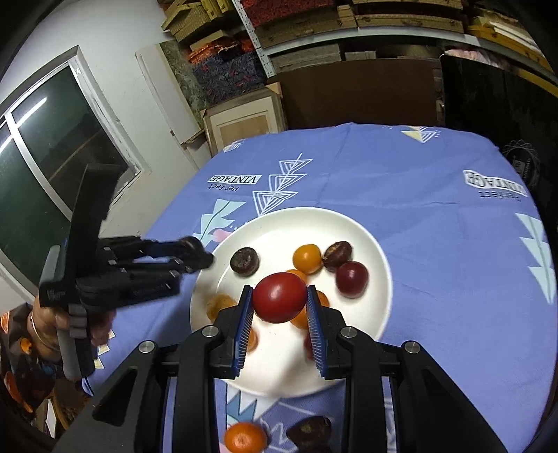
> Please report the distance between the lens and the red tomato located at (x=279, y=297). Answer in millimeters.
106 mm or so.
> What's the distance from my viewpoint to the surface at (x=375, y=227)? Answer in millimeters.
291 mm.
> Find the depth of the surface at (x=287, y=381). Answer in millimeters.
Around 188 mm.
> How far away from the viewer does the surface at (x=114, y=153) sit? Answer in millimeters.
Approximately 988 mm.
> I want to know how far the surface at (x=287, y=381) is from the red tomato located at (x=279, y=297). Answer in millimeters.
Around 145 mm.
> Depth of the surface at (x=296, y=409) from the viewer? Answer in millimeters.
I'd estimate 175 mm.
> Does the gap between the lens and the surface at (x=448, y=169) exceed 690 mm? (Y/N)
N.
